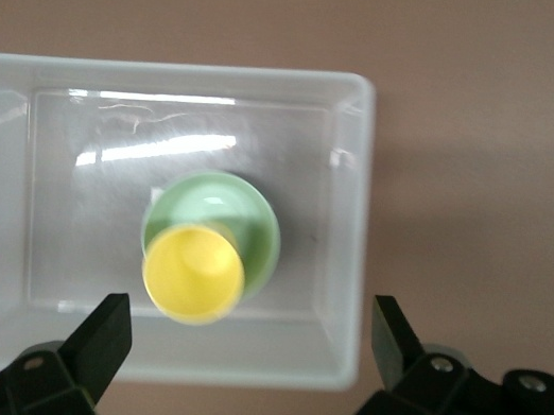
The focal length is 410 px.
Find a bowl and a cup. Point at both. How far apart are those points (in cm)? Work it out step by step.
Bowl: at (248, 224), depth ≈ 40.2 cm
Cup: at (194, 274), depth ≈ 32.4 cm
Difference in the image plane ≈ 4.7 cm
Depth difference = 40.2 - 32.4 = 7.8 cm
Total distance = √(difference in the image plane² + depth difference²) = √(4.7² + 7.8²) = 9.1 cm
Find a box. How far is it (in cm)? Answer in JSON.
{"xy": [356, 224], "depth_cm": 32.0}
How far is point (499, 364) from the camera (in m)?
0.420
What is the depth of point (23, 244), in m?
0.399
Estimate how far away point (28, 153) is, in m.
0.396
